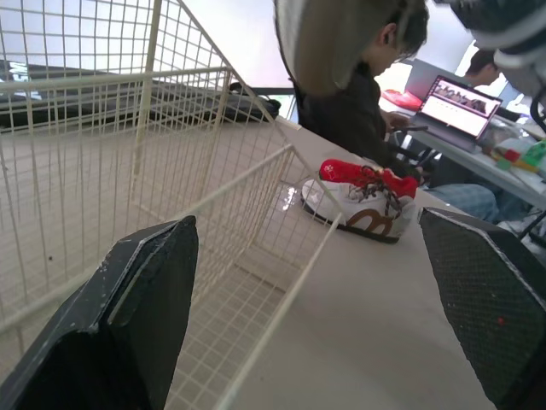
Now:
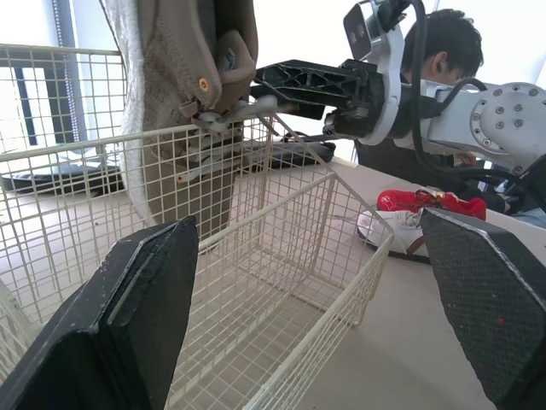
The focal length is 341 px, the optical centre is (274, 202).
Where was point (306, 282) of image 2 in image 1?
[249, 252]
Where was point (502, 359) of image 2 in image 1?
on the gripper
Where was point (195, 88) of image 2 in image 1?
moved
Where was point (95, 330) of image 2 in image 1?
on the gripper
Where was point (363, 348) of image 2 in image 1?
[303, 321]
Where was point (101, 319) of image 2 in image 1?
on the gripper
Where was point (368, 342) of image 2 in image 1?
[308, 316]
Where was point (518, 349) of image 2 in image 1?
on the gripper
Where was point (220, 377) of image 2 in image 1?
hidden
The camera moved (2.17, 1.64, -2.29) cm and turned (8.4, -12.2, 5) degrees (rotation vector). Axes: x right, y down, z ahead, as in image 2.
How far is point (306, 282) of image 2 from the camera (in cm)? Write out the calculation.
Same point in image 1: (249, 252)
Lens distortion: small
With the camera's turn undone = (249, 252) rotated by (-8.4, 12.2, -5) degrees = (329, 304)
Shift in x = 329 - 306 = 23 px
Pixels from centre = 329 - 274 = 55 px
Depth = (focal length * move right - pixels from centre * move ahead) / shift = (341 * 2.17 - 55 * (-2.29)) / 23 = (739.97 - (-125.95)) / 23 = 865.92 / 23 = 37.6 cm
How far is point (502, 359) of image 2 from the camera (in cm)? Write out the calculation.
Same point in image 1: it moves with the camera, so can't triangulate
Depth ~ 6.5 cm
